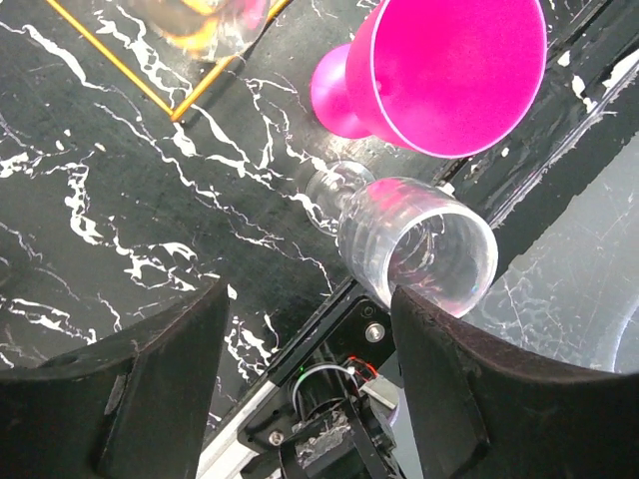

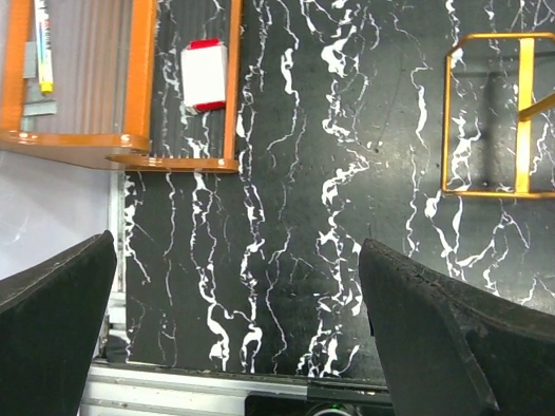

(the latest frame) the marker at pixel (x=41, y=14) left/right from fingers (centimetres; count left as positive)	+17.5
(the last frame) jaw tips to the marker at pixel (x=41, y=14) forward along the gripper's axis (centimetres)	27.0
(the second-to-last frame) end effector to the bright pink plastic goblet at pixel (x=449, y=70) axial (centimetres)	13.8
